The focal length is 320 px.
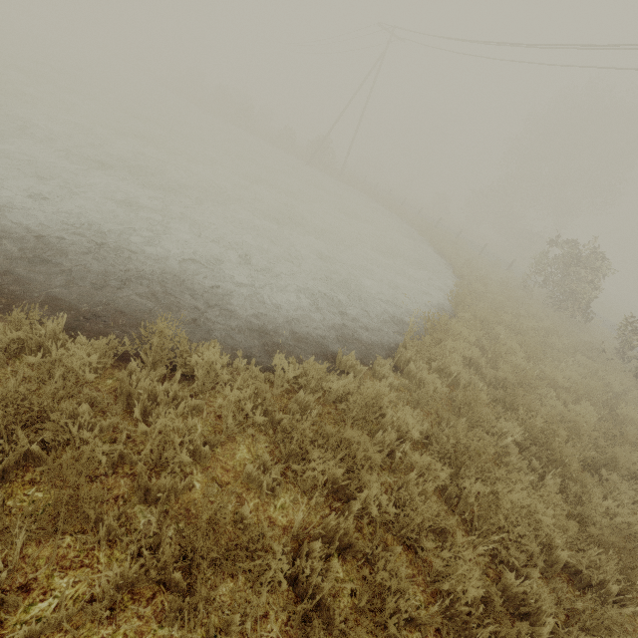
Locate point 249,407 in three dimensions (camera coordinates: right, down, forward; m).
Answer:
(-0.66, 0.84, 3.04)

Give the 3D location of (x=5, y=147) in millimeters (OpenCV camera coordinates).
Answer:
(-7091, -3889, 7215)

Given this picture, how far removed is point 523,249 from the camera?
33.4 m

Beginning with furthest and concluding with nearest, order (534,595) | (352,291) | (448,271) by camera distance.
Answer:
(448,271) → (352,291) → (534,595)

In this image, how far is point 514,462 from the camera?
443 centimetres

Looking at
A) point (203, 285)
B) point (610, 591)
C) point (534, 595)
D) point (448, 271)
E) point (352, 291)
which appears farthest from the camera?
point (448, 271)

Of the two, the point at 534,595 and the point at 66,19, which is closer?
the point at 534,595

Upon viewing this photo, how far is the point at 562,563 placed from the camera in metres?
3.29

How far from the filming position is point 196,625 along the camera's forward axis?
2.04 m

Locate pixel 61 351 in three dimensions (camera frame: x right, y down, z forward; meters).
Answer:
(-2.17, 0.27, 2.69)

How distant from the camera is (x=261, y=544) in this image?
8.38ft

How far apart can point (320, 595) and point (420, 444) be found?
8.56 feet

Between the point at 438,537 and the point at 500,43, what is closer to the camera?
the point at 438,537

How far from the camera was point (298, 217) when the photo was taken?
1304cm

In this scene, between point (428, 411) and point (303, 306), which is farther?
point (303, 306)

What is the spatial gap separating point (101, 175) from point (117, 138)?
17.6 ft

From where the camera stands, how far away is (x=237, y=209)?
10531 millimetres

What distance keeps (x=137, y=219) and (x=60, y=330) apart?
15.0 ft

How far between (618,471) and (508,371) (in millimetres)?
2190

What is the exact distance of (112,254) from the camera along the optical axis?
206 inches
